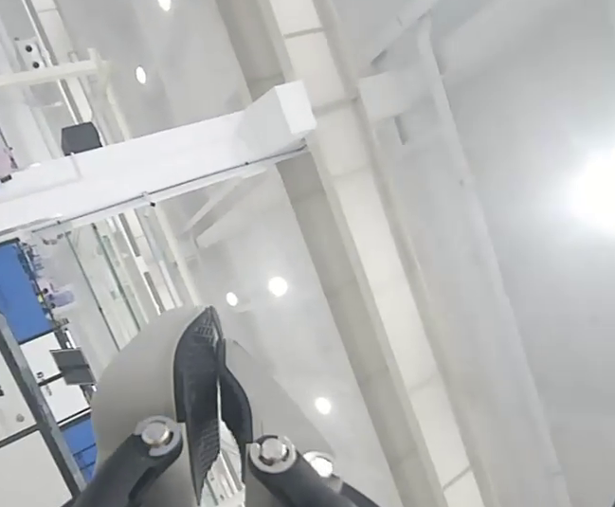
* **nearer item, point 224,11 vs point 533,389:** point 533,389
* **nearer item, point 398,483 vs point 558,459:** point 558,459
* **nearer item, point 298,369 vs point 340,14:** point 340,14
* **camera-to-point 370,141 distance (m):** 3.32
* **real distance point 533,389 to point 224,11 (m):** 3.50
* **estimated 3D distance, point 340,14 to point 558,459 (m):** 3.18
